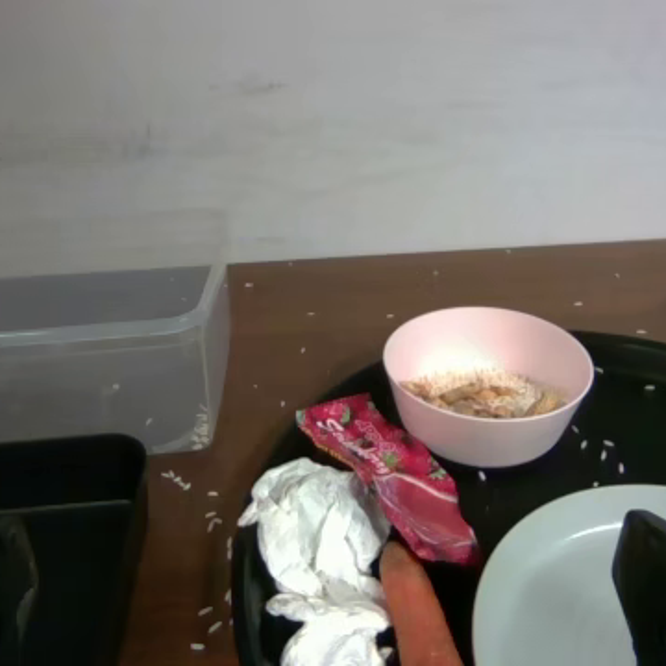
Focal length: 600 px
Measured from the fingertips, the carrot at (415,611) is 17.7cm away.
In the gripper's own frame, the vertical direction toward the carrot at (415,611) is down.
